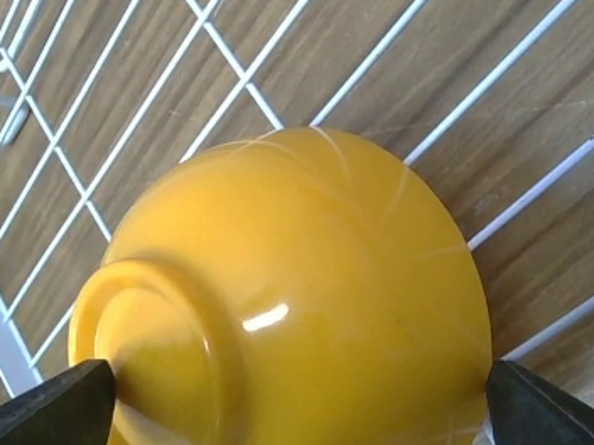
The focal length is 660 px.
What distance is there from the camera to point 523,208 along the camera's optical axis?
7.58 inches

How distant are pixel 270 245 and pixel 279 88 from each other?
121 mm

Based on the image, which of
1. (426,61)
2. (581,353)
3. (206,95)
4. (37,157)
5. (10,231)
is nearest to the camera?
(581,353)

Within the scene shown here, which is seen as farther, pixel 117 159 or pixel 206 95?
pixel 117 159

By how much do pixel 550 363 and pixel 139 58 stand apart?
20.9cm

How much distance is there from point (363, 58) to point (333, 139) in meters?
0.069

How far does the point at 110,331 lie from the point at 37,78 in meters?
0.232

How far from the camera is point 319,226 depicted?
0.141 metres

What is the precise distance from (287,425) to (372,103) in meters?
0.125

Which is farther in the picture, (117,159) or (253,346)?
(117,159)

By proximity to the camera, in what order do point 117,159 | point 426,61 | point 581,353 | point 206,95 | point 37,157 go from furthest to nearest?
point 37,157, point 117,159, point 206,95, point 426,61, point 581,353

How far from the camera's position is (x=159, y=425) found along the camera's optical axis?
13.9cm

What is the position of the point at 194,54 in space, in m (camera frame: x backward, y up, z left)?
(-0.273, 0.066, 0.040)

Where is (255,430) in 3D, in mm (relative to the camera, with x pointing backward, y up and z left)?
(-132, -43, 8)

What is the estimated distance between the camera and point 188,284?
0.449 ft

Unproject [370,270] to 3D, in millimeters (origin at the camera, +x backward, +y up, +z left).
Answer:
(-138, -10, -16)

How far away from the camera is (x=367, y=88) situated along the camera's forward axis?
0.224 metres

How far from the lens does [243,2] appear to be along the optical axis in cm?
25.5

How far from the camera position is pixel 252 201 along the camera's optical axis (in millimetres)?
145

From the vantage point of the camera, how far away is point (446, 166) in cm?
20.8

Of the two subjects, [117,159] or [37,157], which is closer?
[117,159]

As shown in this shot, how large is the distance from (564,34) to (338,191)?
0.282 feet

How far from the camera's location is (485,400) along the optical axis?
151 millimetres
